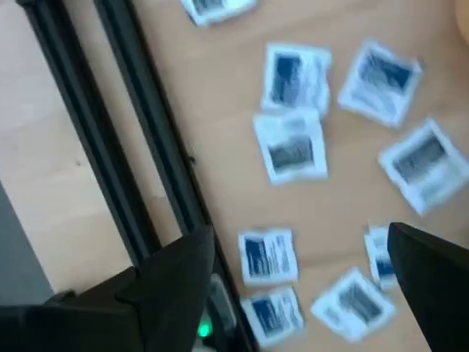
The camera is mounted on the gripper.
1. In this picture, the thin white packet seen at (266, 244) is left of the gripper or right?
Left.
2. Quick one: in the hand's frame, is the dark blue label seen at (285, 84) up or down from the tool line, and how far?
Up 4.1 centimetres.
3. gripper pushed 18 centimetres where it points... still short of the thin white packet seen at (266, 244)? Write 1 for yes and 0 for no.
0
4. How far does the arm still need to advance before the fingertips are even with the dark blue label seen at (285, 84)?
About 14.3 centimetres.
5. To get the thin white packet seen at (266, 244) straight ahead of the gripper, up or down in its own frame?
Down.
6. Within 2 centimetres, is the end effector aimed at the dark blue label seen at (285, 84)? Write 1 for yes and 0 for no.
0
